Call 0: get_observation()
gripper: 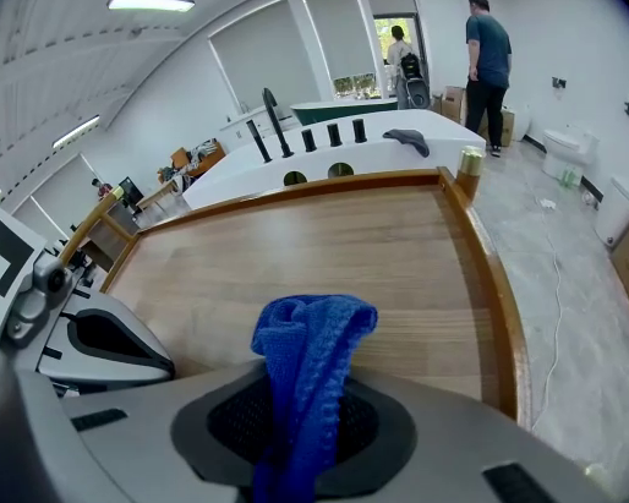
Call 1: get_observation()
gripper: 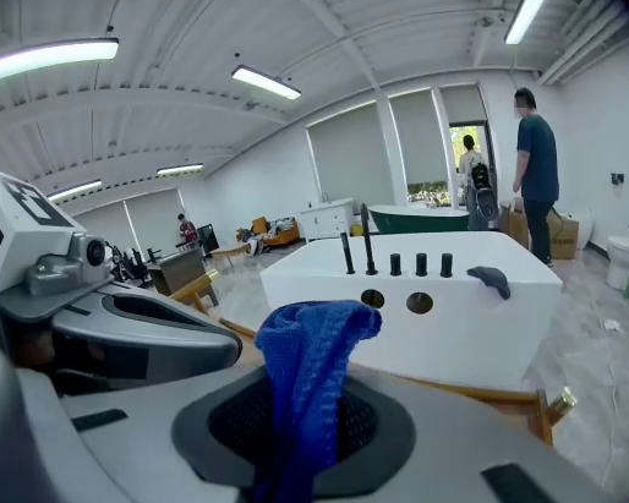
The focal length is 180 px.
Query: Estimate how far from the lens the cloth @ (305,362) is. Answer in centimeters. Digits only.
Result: 7.2
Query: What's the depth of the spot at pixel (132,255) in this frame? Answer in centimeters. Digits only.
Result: 352.8
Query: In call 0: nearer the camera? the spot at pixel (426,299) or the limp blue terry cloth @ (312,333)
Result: limp blue terry cloth @ (312,333)
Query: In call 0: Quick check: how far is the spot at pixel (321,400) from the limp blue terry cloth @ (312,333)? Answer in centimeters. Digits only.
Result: 3.0
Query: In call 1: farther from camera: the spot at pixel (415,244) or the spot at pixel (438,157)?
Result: spot at pixel (438,157)
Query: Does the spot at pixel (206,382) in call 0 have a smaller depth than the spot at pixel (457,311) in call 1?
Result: yes
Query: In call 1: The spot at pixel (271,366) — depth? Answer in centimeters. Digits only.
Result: 7.4
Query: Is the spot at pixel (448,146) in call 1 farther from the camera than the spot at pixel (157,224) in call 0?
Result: yes
